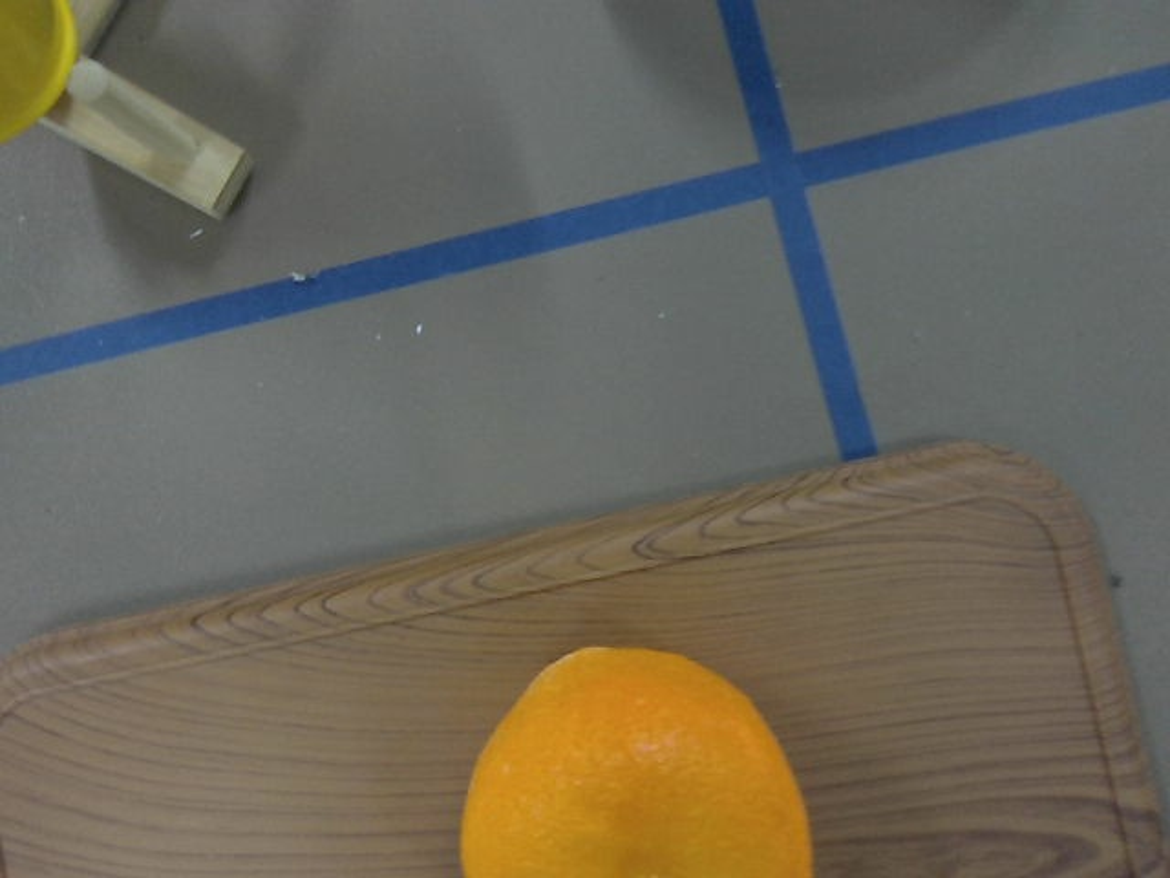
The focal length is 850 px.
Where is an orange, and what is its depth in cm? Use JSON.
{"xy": [631, 767], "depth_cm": 16.4}
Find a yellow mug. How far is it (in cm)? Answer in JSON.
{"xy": [39, 28], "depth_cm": 18.8}
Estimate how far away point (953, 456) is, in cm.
22.1
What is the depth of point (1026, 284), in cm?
23.3
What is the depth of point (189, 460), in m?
0.232
